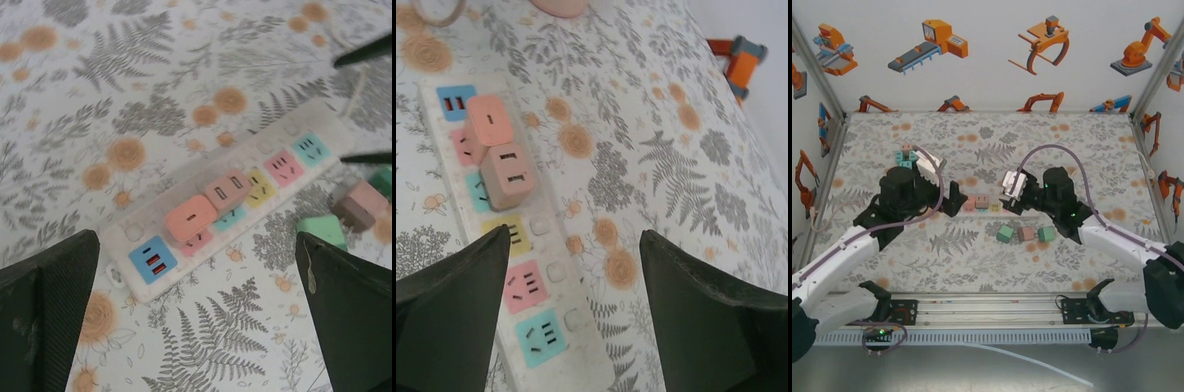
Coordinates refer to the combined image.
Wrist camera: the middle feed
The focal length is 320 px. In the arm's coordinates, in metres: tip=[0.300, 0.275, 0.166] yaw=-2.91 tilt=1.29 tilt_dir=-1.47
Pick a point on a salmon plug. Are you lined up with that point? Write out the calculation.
Salmon plug: at (488, 118)
Spot straight below the gripper: (499, 277)
Offset right in the image ≈ -0.036 m
Offset up in the image ≈ 0.106 m
Image right, in the arm's axes = (cos(yaw), sin(yaw)) = (cos(-2.91), sin(-2.91)) = (-0.973, -0.230)
Image up, in the arm's axes = (-sin(yaw), cos(yaw)) = (0.230, -0.973)
Move = offset right * image right + offset up * image up = -0.036 * (-0.973, -0.230) + 0.106 * (0.230, -0.973) = (0.059, -0.095) m
New position = tip + move = (0.300, 0.275) + (0.059, -0.095) = (0.359, 0.180) m
Length of the move = sqrt(0.059^2 + (-0.095)^2) = 0.112 m
Lined up (within 0.02 m)? 0.112 >= 0.02, so no
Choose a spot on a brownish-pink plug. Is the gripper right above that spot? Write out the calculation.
Brownish-pink plug: at (508, 175)
Spot straight below the gripper: (499, 277)
Offset right in the image ≈ -0.017 m (measured in the arm's xy plane; from this camera angle, the point appears right of the landing spot)
Offset up in the image ≈ 0.062 m
Image right, in the arm's axes = (cos(yaw), sin(yaw)) = (cos(-2.91), sin(-2.91)) = (-0.973, -0.230)
Image up, in the arm's axes = (-sin(yaw), cos(yaw)) = (0.230, -0.973)
Move = offset right * image right + offset up * image up = -0.017 * (-0.973, -0.230) + 0.062 * (0.230, -0.973) = (0.031, -0.056) m
New position = tip + move = (0.300, 0.275) + (0.031, -0.056) = (0.331, 0.219) m
Length of the move = sqrt(0.031^2 + (-0.056)^2) = 0.064 m
Lined up (within 0.02 m)? 0.064 >= 0.02, so no
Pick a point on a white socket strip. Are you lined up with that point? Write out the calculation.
White socket strip: at (567, 351)
Spot straight below the gripper: (499, 277)
Offset right in the image ≈ 0.054 m
Offset up in the image ≈ -0.058 m
Image right, in the arm's axes = (cos(yaw), sin(yaw)) = (cos(-2.91), sin(-2.91)) = (-0.973, -0.230)
Image up, in the arm's axes = (-sin(yaw), cos(yaw)) = (0.230, -0.973)
Move = offset right * image right + offset up * image up = 0.054 * (-0.973, -0.230) + (-0.058) * (0.230, -0.973) = (-0.066, 0.044) m
New position = tip + move = (0.300, 0.275) + (-0.066, 0.044) = (0.234, 0.319) m
Length of the move = sqrt((-0.066)^2 + 0.044^2) = 0.079 m
Lined up (within 0.02 m)? 0.079 >= 0.02, so no
